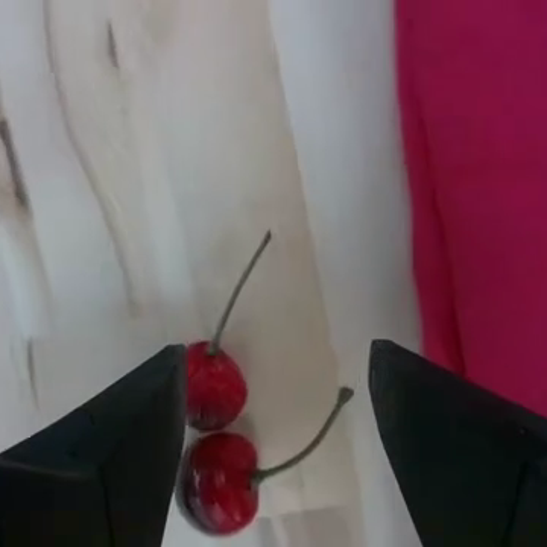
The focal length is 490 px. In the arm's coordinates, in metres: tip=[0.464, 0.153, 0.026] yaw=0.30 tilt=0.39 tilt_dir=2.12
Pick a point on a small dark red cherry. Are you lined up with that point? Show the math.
Small dark red cherry: at (216, 380)
Where the gripper would land: (276, 350)
Offset right in the image ≈ -0.014 m
Offset up in the image ≈ -0.006 m
Image right, in the arm's axes = (cos(yaw), sin(yaw)) = (cos(0.30), sin(0.30)) = (0.955, 0.296)
Image up, in the arm's axes = (-sin(yaw), cos(yaw)) = (-0.296, 0.955)
Move = offset right × image right + offset up × image up = -0.014 × (0.955, 0.296) + (-0.006) × (-0.296, 0.955) = (-0.012, -0.010) m
Target = tip + move = (0.464, 0.153) + (-0.012, -0.010) = (0.452, 0.143) m
Length of the move = √((-0.012)² + (-0.010)²) = 0.016 m
Lined up (within 0.02 m)? 0.016 < 0.02, so yes
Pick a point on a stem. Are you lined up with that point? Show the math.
Stem: at (219, 328)
Where the gripper would land: (276, 350)
Offset right in the image ≈ -0.016 m
Offset up in the image ≈ 0.006 m
Image right, in the arm's axes = (cos(yaw), sin(yaw)) = (cos(0.30), sin(0.30)) = (0.955, 0.296)
Image up, in the arm's axes = (-sin(yaw), cos(yaw)) = (-0.296, 0.955)
Move = offset right × image right + offset up × image up = -0.016 × (0.955, 0.296) + 0.006 × (-0.296, 0.955) = (-0.017, 0.001) m
Target = tip + move = (0.464, 0.153) + (-0.017, 0.001) = (0.447, 0.154) m
Length of the move = √((-0.017)² + 0.001²) = 0.017 m
Lined up (within 0.02 m)? 0.017 < 0.02, so yes
